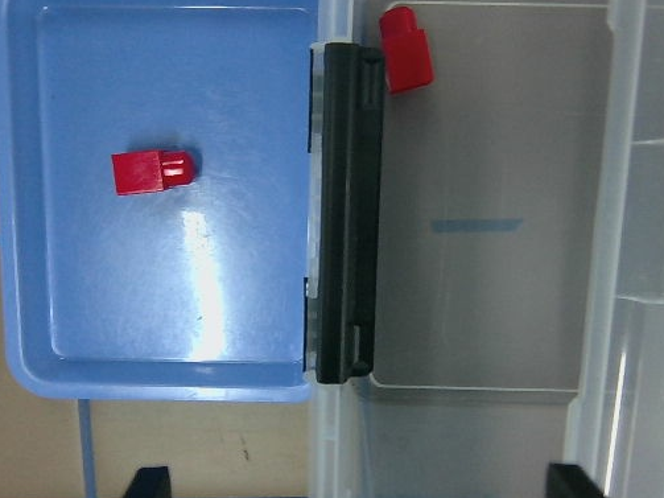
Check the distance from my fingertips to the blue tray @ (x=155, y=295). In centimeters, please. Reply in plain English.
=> The blue tray @ (x=155, y=295) sits 37.5 centimeters from the gripper's fingertips.
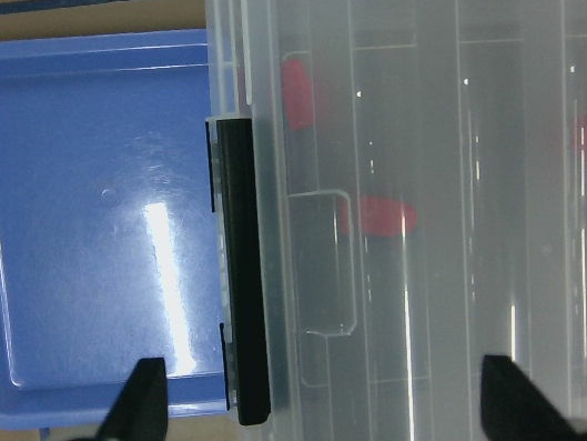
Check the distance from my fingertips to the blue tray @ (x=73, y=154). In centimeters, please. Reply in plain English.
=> The blue tray @ (x=73, y=154) sits 36.8 centimeters from the gripper's fingertips.
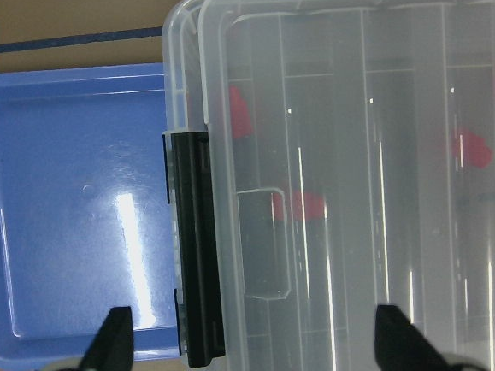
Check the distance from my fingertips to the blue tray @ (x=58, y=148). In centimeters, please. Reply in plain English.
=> The blue tray @ (x=58, y=148) sits 37.2 centimeters from the gripper's fingertips.
